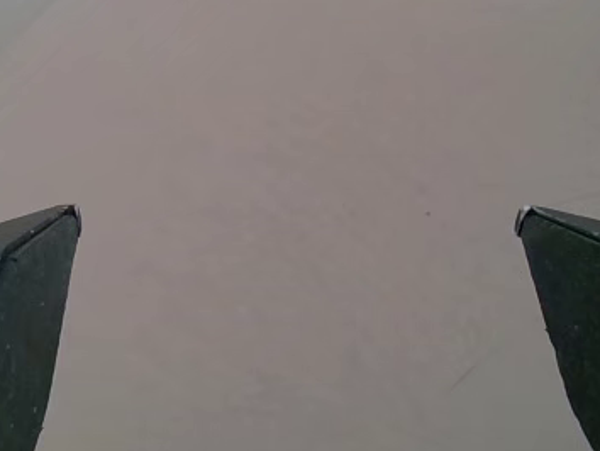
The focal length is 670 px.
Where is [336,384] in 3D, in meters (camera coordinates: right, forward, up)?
(0.009, 0.187, -0.043)

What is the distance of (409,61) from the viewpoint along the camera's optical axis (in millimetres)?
245

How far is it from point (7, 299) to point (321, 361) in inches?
5.06

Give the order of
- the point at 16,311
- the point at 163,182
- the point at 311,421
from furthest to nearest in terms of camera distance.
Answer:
the point at 163,182 → the point at 311,421 → the point at 16,311

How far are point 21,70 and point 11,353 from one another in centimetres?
25.0

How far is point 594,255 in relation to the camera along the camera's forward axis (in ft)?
0.286

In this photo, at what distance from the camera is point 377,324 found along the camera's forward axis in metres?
0.194

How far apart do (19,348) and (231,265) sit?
0.455 ft

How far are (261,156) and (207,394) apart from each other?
3.36 inches

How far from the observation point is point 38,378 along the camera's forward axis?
8.4 centimetres

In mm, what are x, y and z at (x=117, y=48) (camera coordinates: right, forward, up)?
(-79, 282, 77)

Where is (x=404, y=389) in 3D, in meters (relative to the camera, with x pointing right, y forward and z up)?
(0.027, 0.181, -0.042)

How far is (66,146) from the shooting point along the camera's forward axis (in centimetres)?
25.6

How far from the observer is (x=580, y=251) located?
91mm

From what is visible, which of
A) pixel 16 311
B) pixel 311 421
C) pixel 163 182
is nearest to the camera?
pixel 16 311

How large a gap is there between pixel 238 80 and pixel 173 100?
0.027 m

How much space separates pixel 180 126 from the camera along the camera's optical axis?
0.250 meters

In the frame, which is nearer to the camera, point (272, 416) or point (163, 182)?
point (272, 416)

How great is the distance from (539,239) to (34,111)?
0.230 m

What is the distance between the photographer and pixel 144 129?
0.252m

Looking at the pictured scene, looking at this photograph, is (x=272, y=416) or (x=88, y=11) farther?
(x=88, y=11)

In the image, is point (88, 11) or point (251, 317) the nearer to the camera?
point (251, 317)

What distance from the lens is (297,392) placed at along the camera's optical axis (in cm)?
18.8
